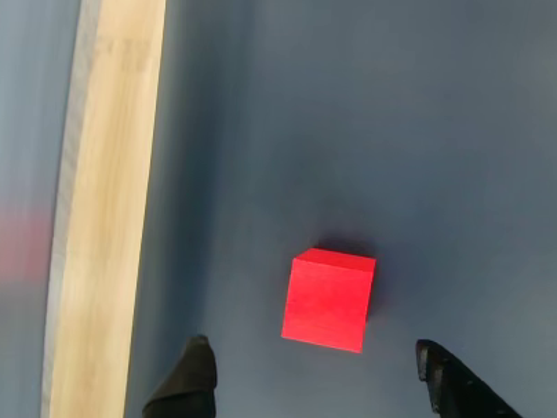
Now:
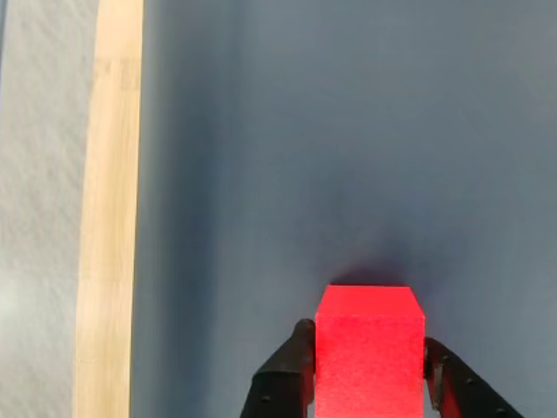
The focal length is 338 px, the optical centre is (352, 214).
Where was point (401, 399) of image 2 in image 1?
[353, 327]
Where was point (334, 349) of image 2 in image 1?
[303, 285]
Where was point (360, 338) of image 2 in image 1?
[324, 277]
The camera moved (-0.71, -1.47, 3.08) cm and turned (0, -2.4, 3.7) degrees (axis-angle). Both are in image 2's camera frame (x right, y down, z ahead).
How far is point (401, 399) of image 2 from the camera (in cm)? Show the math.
In image 1: (353, 327)
Lens distortion: small
Without the rotation = (353, 327) rotated by (0, 2.4, -3.7) degrees = (374, 326)
Parallax in y = 326 − 399 = -73 px
Pixels from centre = 326 − 214 = 112 px
Depth = (focal length × move down − pixels from centre × move ahead) ÷ parallax = (338 × (-1.47) − 112 × 3.08) ÷ (-73) = (-496.86 − 344.96) ÷ (-73) = -841.82 ÷ (-73) = 11.5 cm
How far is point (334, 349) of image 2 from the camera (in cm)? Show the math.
In image 1: (303, 285)
Lens distortion: small
Without the rotation = (303, 285) rotated by (0, 2.4, -3.7) degrees = (322, 287)
Parallax in y = 287 − 349 = -62 px
Pixels from centre = 287 − 214 = 73 px
Depth = (focal length × move down − pixels from centre × move ahead) ÷ parallax = (338 × (-1.47) − 73 × 3.08) ÷ (-62) = (-496.86 − 224.84) ÷ (-62) = -721.7 ÷ (-62) = 11.6 cm
